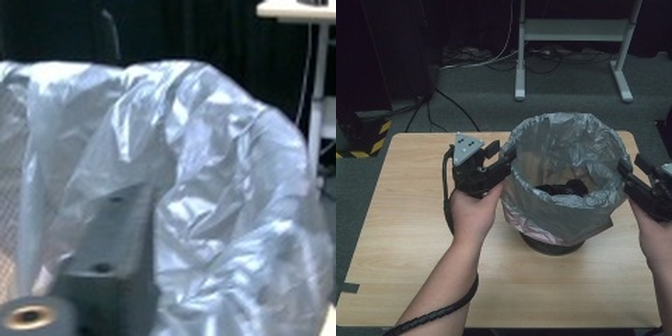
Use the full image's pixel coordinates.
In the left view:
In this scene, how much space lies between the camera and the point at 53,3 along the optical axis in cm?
157.5

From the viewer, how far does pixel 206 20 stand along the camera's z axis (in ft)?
7.013

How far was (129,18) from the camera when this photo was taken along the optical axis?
5.753ft

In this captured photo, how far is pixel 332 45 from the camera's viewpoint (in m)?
1.857

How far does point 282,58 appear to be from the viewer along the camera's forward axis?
6.558 feet
